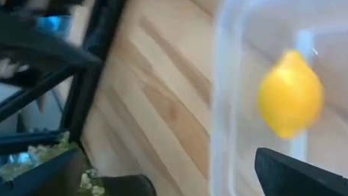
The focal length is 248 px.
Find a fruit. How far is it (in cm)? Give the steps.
Pixel: (291, 94)
Edges: (265, 121), (314, 72)
Apparent size = sqrt((314 - 265)**2 + (121 - 72)**2) = 69 px
Actual size ~ 4.9 cm
Distance = focal length * actual size / apparent size = 248 * 4.9 / 69 = 17.6 cm
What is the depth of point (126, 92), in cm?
38.9
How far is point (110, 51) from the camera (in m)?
0.419
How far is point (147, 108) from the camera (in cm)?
35.1
